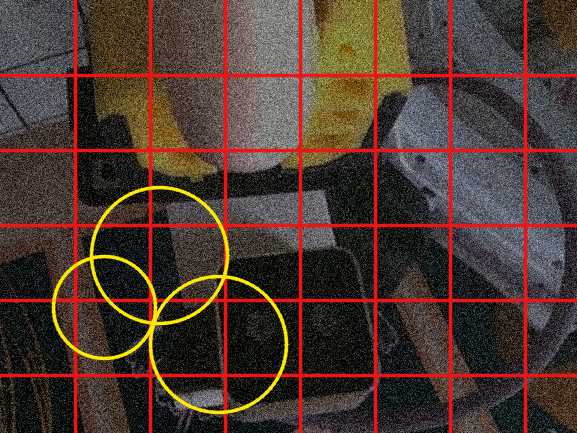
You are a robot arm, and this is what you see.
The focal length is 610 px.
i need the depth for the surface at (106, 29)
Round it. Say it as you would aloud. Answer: twelve centimetres
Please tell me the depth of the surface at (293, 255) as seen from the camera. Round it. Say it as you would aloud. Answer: eighteen centimetres
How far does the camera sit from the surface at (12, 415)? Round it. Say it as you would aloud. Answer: sixty-four centimetres
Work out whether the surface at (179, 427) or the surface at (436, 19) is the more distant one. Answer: the surface at (179, 427)
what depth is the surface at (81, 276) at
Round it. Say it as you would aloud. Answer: sixty-nine centimetres
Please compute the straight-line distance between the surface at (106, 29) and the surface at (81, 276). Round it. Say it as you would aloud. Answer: sixty-one centimetres
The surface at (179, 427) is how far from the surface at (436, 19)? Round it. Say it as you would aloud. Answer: forty-seven centimetres
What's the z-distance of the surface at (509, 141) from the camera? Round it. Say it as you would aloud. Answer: forty centimetres
